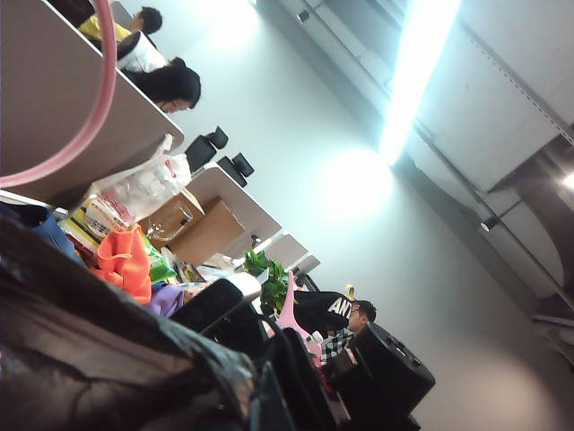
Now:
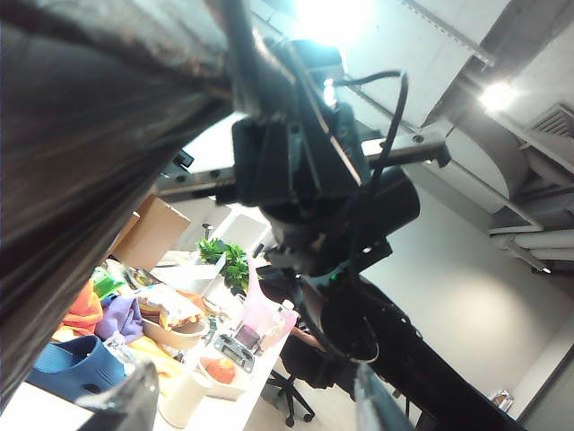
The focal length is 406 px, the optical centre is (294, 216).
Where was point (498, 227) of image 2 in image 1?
[543, 314]
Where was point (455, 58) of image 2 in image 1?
[540, 133]
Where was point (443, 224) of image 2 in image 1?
[486, 296]
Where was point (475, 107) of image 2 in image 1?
[549, 186]
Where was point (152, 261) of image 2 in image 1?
[201, 259]
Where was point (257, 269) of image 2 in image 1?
[295, 293]
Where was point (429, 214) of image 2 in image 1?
[473, 280]
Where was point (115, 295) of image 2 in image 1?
[165, 283]
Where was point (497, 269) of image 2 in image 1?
[533, 358]
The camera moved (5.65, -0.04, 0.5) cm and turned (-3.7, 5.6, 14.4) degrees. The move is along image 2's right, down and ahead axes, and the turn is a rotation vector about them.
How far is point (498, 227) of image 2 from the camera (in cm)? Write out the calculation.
Same point in image 1: (543, 314)
Lens distortion: small
Corrected for the turn = (543, 314) rotated by (3.7, -5.6, -14.4) degrees = (502, 227)
Shift in x = 502 - 498 = 4 px, too small to triangulate
Depth by eye ≈ 466.5 cm
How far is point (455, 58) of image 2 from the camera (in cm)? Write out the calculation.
Same point in image 1: (540, 133)
Lens distortion: small
Corrected for the turn = (540, 133) rotated by (3.7, -5.6, -14.4) degrees = (463, 58)
Shift in x = 463 - 455 = 8 px, too small to triangulate
Depth by eye ≈ 285.4 cm
